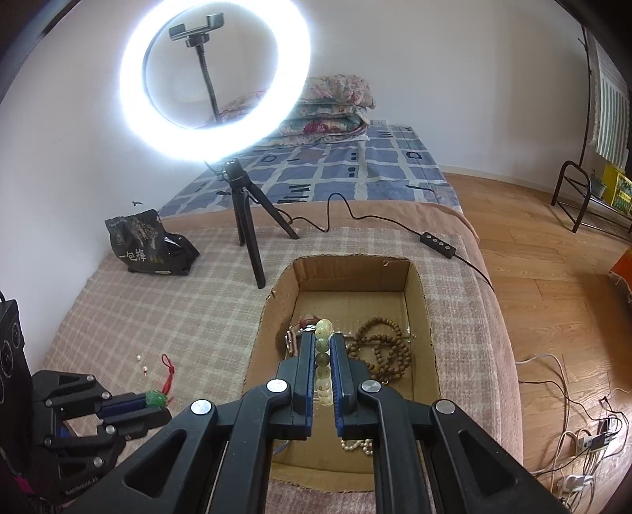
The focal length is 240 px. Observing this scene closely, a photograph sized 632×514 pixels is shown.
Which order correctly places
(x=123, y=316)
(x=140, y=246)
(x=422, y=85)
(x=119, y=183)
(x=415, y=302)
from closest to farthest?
(x=415, y=302) → (x=123, y=316) → (x=140, y=246) → (x=119, y=183) → (x=422, y=85)

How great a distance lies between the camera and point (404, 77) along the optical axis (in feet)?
3.329

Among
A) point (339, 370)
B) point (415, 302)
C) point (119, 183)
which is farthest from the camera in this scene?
point (119, 183)

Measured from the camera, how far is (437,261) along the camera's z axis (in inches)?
14.82

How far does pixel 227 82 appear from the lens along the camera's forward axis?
3.306 ft

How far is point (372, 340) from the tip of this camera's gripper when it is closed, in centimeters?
17.3

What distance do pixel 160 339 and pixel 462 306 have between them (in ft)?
1.562

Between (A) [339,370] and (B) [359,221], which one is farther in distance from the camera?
(B) [359,221]

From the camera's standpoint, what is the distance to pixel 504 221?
37.88 inches

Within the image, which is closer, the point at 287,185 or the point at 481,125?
the point at 287,185

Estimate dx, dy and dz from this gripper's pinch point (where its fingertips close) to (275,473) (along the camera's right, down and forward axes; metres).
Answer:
(-0.038, 0.138, 0.031)

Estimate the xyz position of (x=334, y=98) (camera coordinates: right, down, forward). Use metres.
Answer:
(0.071, -0.724, 0.807)

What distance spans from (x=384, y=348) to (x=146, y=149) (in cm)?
98.7

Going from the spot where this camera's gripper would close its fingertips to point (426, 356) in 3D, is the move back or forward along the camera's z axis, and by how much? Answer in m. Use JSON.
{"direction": "forward", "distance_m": 0.092}

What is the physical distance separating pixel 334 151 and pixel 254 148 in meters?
0.425

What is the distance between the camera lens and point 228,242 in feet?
1.620

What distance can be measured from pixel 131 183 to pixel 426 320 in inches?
37.06

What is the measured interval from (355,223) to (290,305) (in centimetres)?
23.6

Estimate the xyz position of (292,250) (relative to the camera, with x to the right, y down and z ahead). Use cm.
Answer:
(-4.5, -4.5, 44.6)

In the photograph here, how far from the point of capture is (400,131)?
3.594 feet

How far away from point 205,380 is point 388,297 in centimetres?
27.7

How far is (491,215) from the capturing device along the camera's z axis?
100.6 centimetres

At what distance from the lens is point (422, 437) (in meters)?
0.063

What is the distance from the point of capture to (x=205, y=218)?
59.2 cm

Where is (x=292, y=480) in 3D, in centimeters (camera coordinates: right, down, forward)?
(-2.0, 16.7, 14.6)

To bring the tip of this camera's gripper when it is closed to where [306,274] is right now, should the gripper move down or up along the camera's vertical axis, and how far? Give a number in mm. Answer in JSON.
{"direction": "up", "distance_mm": 37}
